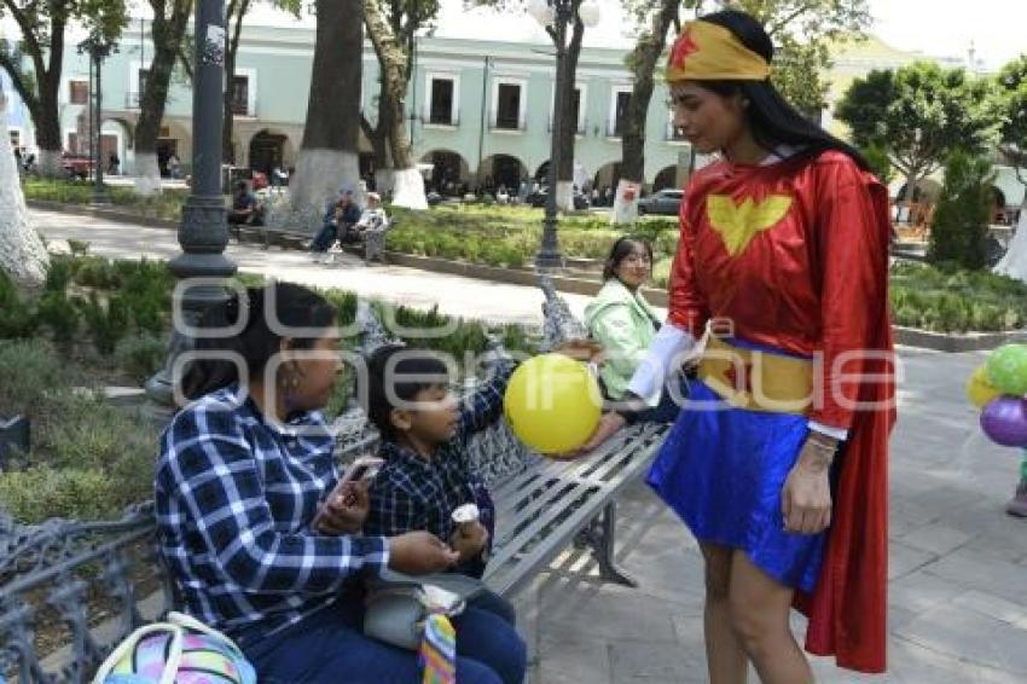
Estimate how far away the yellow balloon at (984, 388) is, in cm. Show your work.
Opposite edges: (975, 369), (993, 399)
Actual size ≈ 18.6 cm
Size in pixels = sqrt((993 - 975)^2 + (399 - 369)^2) = 35 px
Focal length ≈ 1040 px
Depth = focal length * actual size / size in pixels = 1040 * 18.6 / 35 = 552.7 cm
